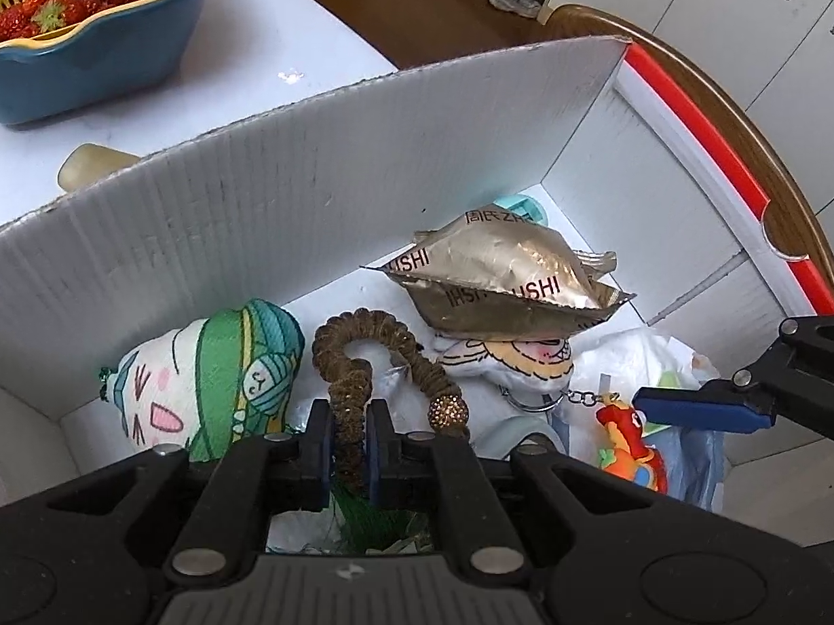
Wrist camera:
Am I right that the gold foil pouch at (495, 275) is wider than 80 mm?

no

